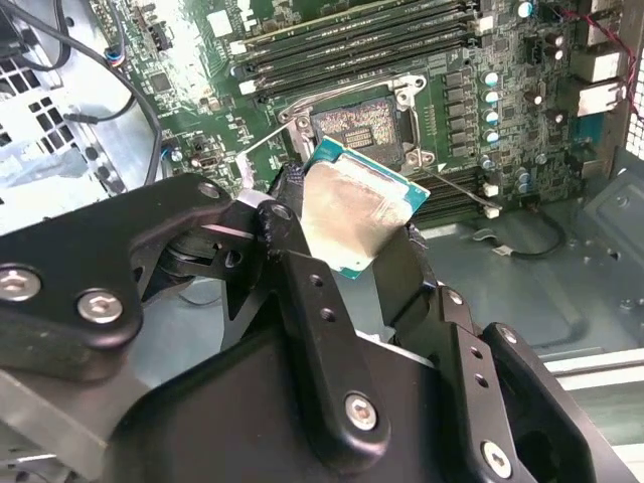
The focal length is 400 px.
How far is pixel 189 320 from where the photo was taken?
320 millimetres

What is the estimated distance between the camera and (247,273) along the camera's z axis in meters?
0.110

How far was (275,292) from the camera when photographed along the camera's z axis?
8.9 centimetres

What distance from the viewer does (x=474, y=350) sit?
95 millimetres

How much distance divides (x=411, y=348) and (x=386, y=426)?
1.93 inches

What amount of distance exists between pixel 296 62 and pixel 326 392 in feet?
0.792

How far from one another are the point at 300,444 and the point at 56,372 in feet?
0.121

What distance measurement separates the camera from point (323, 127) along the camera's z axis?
0.280m

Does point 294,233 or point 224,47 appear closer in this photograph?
point 294,233

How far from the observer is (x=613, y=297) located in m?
0.234

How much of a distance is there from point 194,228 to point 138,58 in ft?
0.720

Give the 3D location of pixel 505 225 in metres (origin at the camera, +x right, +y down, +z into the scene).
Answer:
(0.145, -0.011, 0.312)

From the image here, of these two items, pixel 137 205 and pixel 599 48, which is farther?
pixel 599 48

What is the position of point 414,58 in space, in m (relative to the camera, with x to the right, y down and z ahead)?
(0.061, -0.117, 0.257)

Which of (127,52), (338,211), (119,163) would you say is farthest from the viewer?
(119,163)

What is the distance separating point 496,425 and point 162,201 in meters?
0.083

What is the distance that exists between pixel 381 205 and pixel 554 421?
83 mm

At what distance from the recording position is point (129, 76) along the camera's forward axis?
26.6 cm

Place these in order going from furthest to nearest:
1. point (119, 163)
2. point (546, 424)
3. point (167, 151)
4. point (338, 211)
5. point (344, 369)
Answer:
point (119, 163) → point (167, 151) → point (338, 211) → point (546, 424) → point (344, 369)

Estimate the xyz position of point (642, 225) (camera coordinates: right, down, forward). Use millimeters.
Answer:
(183, -8, 224)

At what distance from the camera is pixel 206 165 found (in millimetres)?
301

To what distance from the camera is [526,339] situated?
0.753ft
